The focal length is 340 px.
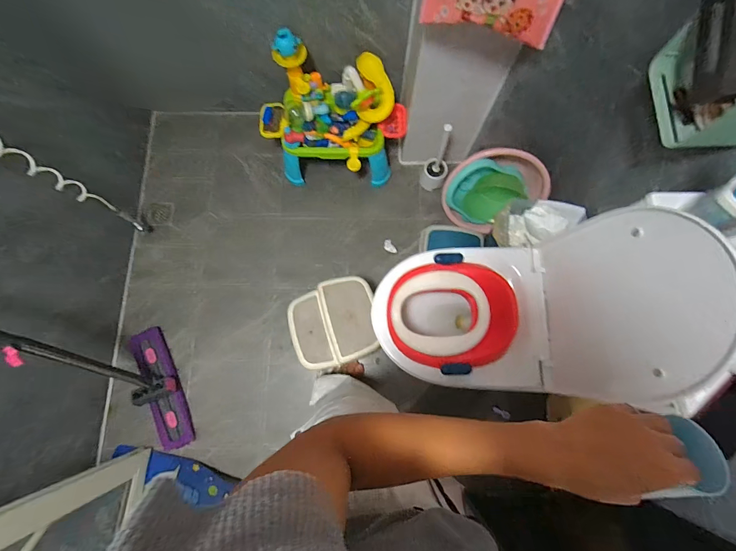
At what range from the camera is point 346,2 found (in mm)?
1003

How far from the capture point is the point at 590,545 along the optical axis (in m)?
0.715

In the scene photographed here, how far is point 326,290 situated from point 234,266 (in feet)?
1.512

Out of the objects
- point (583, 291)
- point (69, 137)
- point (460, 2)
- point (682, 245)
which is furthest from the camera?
point (69, 137)

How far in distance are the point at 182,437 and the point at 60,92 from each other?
114.5 centimetres

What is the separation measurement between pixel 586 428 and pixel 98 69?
5.186ft

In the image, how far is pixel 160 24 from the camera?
1165mm

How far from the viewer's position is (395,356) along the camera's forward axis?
34.66 inches

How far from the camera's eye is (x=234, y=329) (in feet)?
4.180

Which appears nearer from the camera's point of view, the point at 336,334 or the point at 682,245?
the point at 682,245

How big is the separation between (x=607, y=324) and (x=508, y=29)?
2.110ft

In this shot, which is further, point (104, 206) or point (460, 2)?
point (104, 206)

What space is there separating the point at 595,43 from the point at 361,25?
2.159 ft

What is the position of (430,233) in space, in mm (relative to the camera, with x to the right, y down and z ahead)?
(239, -163, 1309)

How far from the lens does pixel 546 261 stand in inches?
34.58

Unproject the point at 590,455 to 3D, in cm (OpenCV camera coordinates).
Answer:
(18.7, 15.2, 28.8)

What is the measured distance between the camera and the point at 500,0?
65.4 cm

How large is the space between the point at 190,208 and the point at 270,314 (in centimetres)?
52.8

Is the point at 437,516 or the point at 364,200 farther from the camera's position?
the point at 364,200

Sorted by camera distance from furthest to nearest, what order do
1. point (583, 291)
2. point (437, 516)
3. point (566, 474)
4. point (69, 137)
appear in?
point (69, 137) > point (583, 291) > point (437, 516) > point (566, 474)

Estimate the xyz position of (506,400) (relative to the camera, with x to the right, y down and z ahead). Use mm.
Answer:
(462, 418, 1141)

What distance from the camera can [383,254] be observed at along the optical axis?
1306 millimetres

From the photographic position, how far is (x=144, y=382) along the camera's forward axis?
3.792 ft
